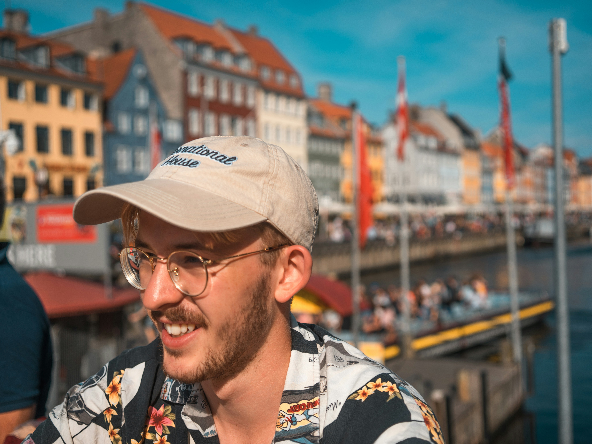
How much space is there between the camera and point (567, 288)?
2605 cm

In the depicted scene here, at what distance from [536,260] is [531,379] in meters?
38.3

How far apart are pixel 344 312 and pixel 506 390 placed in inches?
138

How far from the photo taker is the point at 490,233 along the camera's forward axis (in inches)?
2340

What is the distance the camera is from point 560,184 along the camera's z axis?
244 inches

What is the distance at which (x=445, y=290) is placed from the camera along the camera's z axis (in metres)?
19.9

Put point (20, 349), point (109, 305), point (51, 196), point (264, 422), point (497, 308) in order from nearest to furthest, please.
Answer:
point (264, 422) → point (20, 349) → point (109, 305) → point (497, 308) → point (51, 196)

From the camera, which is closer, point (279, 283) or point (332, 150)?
point (279, 283)

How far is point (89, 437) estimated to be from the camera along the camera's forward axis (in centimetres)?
158

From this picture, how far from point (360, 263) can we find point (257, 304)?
3971 cm

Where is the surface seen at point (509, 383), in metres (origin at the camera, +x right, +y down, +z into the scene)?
(4.09, 3.08, 11.32)

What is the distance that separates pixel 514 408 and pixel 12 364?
11229 millimetres

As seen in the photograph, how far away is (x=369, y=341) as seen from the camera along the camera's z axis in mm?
13272

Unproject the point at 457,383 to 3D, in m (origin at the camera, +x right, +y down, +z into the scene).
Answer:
(2.62, 2.62, 9.61)

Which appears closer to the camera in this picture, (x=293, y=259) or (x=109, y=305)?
(x=293, y=259)

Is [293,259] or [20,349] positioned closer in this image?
[293,259]

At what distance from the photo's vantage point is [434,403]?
320 inches

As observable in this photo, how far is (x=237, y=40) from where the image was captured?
172 ft

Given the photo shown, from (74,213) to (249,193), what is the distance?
506mm

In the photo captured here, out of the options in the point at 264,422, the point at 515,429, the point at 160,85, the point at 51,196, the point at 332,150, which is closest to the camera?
the point at 264,422

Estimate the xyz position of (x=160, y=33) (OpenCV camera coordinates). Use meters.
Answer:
(-9.88, -13.73, 43.70)

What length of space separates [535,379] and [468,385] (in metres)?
8.10

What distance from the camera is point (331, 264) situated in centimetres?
3830
